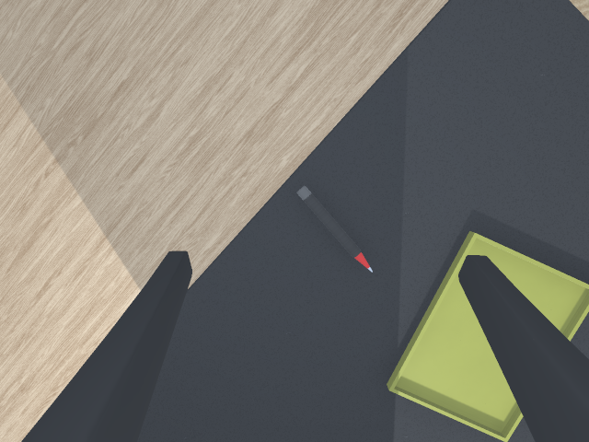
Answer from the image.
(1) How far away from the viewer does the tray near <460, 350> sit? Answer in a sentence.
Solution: The tray near <460, 350> is at a depth of 37.9 cm.
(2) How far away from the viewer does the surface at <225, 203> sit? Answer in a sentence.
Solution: The camera sees the surface at <225, 203> at a depth of 106.8 cm.
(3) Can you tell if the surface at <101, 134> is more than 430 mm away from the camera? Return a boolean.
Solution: true
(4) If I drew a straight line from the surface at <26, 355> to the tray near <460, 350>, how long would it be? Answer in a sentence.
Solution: The 3D distance between the surface at <26, 355> and the tray near <460, 350> comes to 148.3 cm.
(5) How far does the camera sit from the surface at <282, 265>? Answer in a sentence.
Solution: In camera coordinates, the surface at <282, 265> has a depth of 37.7 cm.
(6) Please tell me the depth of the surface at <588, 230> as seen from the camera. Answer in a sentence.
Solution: In camera coordinates, the surface at <588, 230> has a depth of 35.7 cm.
